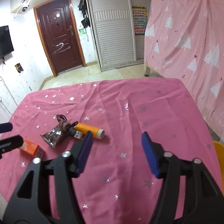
**Is it more than 7.4 centimeters from the camera to the foil wrapper located at x=53, y=135? Return a boolean.**
True

**Is it more than 20 centimeters from the camera to the surface at x=104, y=197? Return a boolean.**
False

**Is it more than 80 centimeters from the camera to the surface at x=38, y=60? Return a boolean.**
True

**Is it more than 7 centimeters from the camera to the surface at x=205, y=142? Return a boolean.**
True

**Is it more than 80 centimeters from the camera to the surface at x=128, y=70? Return a boolean.**
True

**Is it more than 10 centimeters from the camera to the surface at x=67, y=168? Return a boolean.**
False

